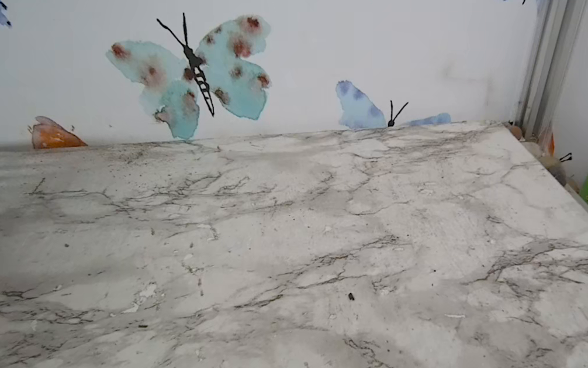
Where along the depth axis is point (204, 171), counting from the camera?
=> Approx. 39.9cm.
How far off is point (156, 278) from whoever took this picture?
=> Approx. 28.5cm.
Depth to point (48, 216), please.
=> Approx. 35.8cm.
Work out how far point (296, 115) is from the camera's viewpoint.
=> Approx. 45.3cm.
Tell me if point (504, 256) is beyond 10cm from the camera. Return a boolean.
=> True
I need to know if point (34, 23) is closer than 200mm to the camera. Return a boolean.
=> False
